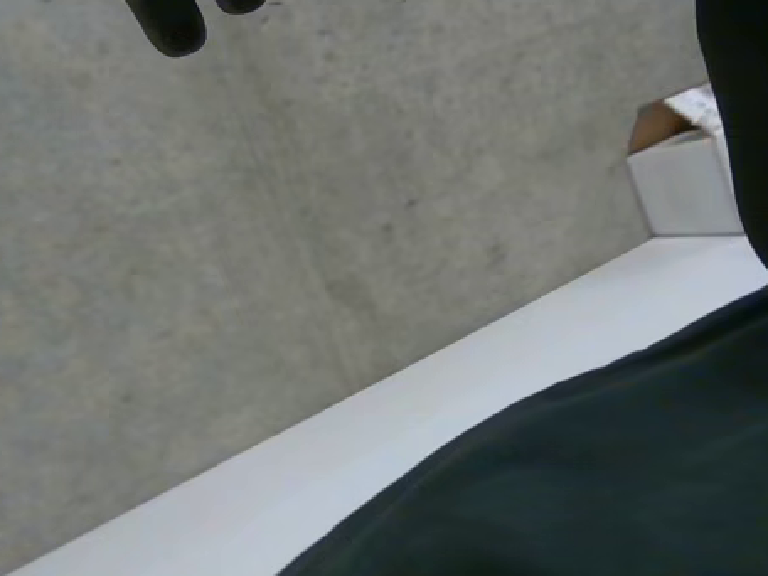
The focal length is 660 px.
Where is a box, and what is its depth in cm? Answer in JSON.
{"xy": [677, 152], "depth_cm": 77.5}
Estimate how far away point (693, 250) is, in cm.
74.3
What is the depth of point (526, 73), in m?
0.826
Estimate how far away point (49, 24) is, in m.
0.635
